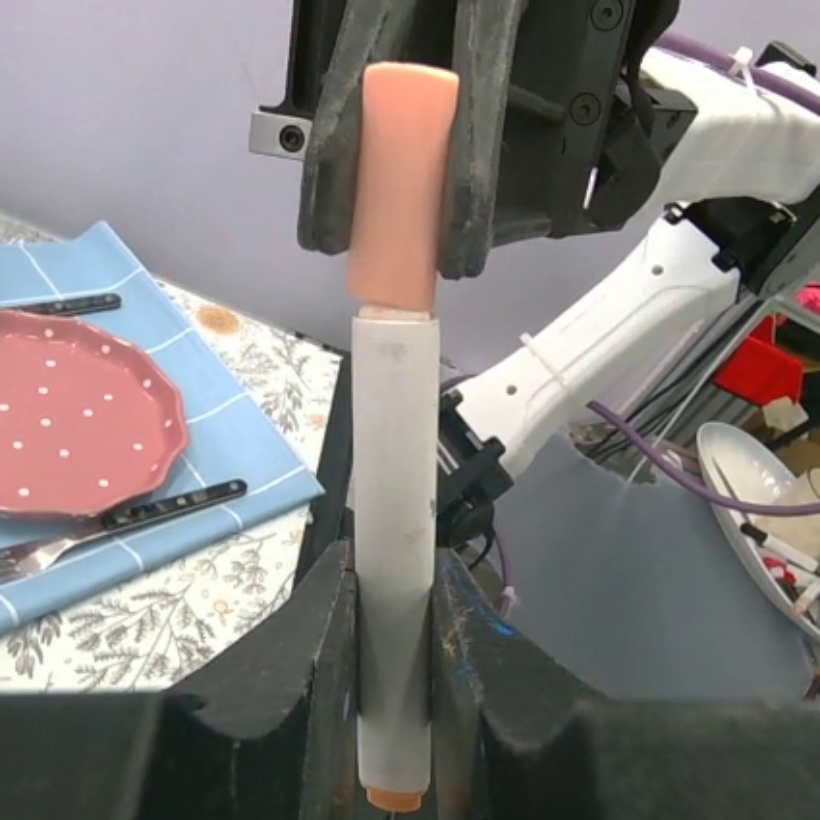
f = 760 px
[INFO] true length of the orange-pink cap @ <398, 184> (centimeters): 3.1
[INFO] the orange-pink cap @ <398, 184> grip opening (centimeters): 1.1
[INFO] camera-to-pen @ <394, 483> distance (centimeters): 11.4
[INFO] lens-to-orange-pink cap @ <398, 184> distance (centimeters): 9.9
